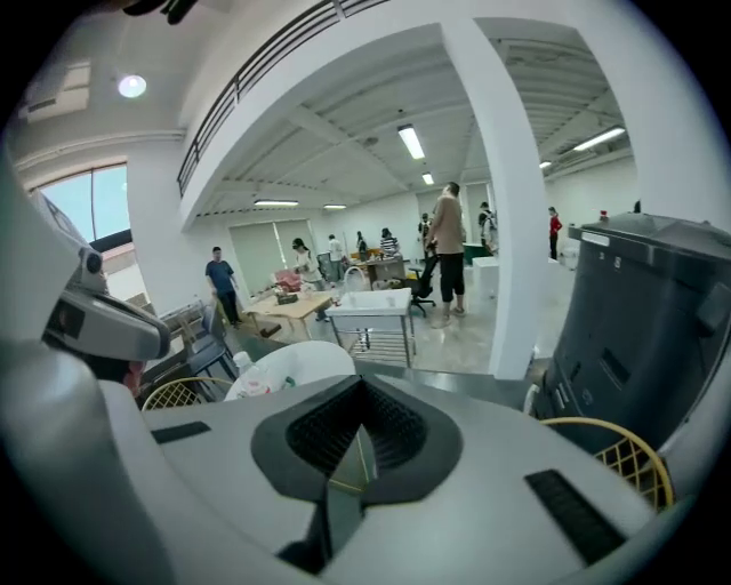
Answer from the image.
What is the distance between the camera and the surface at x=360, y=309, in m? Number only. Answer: 1.41
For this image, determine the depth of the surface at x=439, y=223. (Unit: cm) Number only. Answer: 198
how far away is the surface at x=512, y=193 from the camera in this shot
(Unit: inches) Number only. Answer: 24
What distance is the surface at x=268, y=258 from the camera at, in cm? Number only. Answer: 508
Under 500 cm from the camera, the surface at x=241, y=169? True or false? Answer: True.
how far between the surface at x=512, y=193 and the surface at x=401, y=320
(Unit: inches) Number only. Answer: 42
